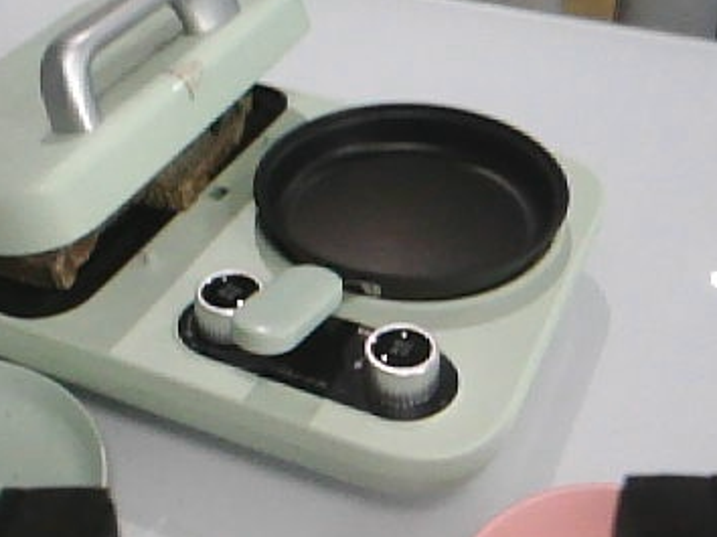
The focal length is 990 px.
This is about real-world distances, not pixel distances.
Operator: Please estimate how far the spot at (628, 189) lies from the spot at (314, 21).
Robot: 32.6 cm
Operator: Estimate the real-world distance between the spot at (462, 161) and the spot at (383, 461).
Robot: 22.4 cm
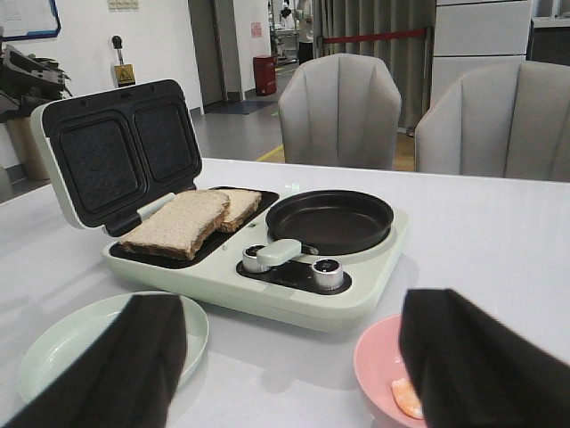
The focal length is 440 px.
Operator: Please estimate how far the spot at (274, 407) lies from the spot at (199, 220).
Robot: 25.6 cm
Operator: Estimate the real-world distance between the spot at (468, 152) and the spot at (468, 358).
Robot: 131.5 cm
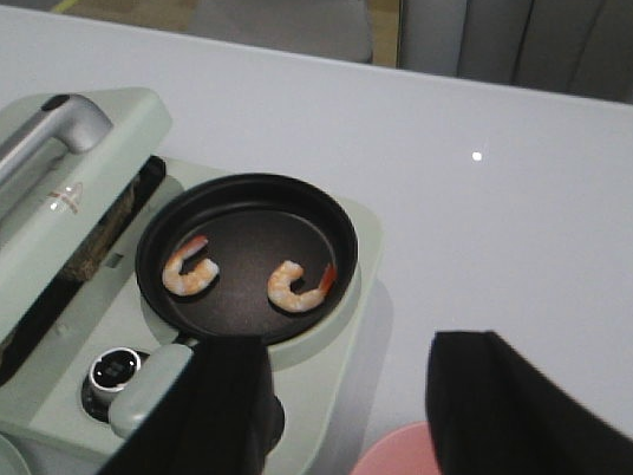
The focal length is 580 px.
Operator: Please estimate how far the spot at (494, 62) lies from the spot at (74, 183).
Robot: 97.9 cm
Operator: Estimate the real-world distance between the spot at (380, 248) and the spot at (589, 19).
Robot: 81.7 cm
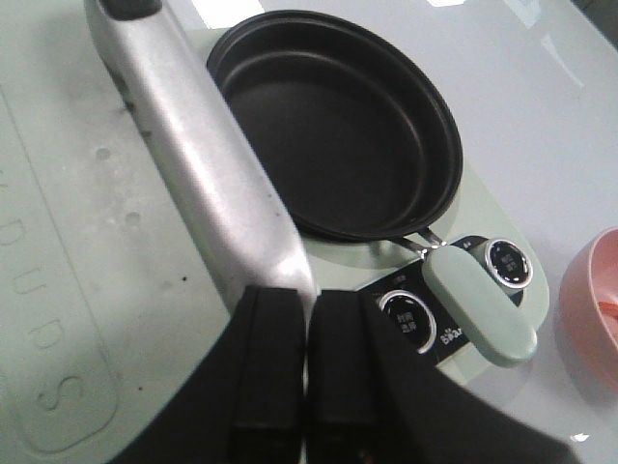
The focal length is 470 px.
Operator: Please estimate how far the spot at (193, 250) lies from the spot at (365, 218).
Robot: 11.0 cm
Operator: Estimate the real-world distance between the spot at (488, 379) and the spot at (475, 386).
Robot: 1.1 cm
